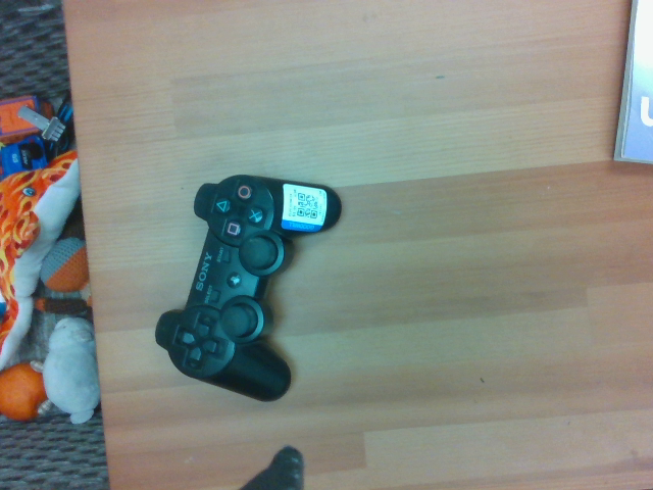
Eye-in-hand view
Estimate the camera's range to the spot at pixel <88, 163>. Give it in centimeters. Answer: 45.8 cm
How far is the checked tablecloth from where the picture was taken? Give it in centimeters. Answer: This image doesn't seem to have a checked tablecloth in it.
